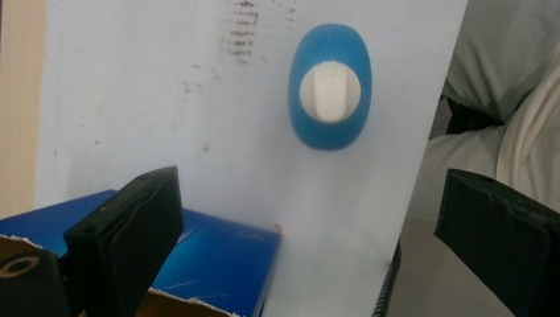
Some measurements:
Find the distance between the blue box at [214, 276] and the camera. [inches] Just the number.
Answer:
10.2
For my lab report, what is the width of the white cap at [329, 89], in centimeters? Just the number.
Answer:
3.2
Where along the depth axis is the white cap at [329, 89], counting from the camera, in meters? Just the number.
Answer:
0.146
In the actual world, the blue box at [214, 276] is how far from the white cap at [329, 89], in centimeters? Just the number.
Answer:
20.1
